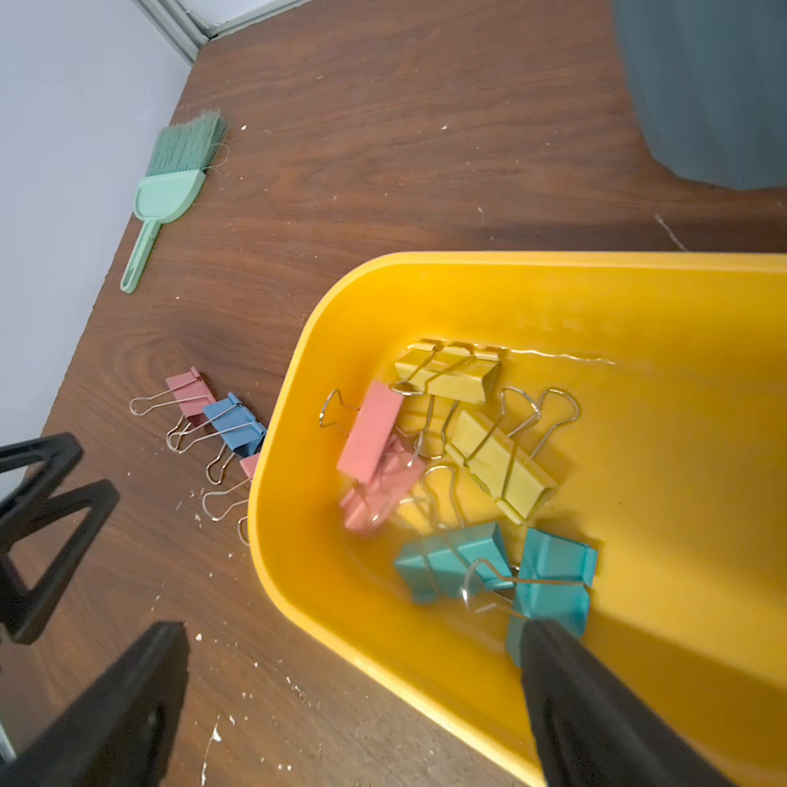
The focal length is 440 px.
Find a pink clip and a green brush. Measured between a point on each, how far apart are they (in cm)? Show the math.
Pink clip: pixel (382, 403), depth ≈ 24.9 cm
Green brush: pixel (185, 149), depth ≈ 51.5 cm
Difference in the image plane ≈ 34.1 cm
Depth difference = 51.5 − 24.9 = 26.6 cm
Straight-line distance = √(difference in the image plane² + depth difference²) = √(34.1² + 26.6²) = 43.2 cm
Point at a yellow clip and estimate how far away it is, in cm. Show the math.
Location: (448, 370)
Edges: (398, 359), (495, 379)
Size in the image = √((495 − 398)² + (379 − 359)²) = 99 px
Physical size ≈ 5.4 cm
Distance = focal length × physical size / size in the image = 440 × 5.4 / 99 = 24.0 cm
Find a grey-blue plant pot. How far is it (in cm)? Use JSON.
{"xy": [776, 91], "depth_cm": 14.5}
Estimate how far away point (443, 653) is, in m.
0.191
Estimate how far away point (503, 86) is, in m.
0.300
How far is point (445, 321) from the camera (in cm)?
23.9
